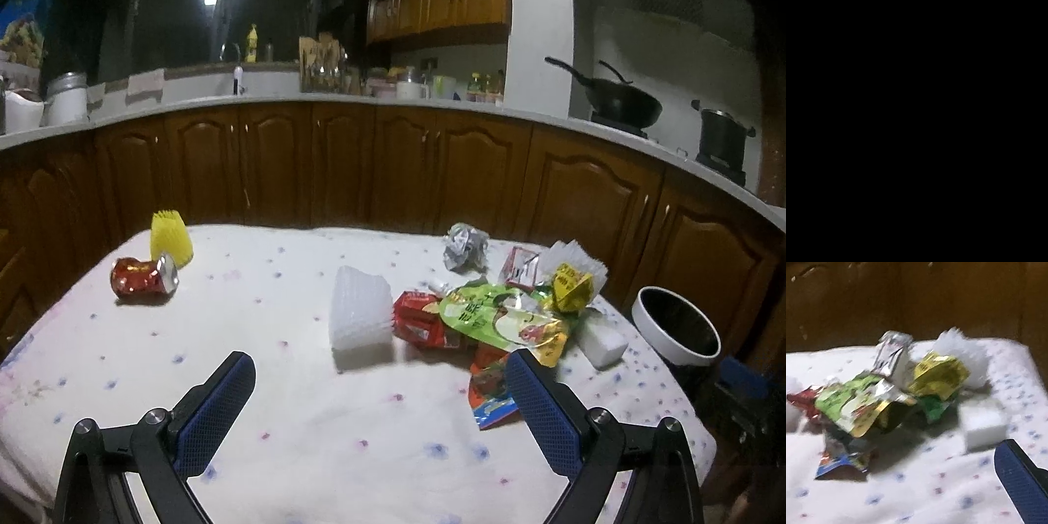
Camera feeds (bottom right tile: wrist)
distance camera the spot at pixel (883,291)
1573 millimetres
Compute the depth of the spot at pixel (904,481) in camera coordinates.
260 millimetres
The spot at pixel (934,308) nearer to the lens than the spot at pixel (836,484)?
No
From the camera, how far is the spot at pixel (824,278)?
1371 millimetres
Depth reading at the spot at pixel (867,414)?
274 millimetres
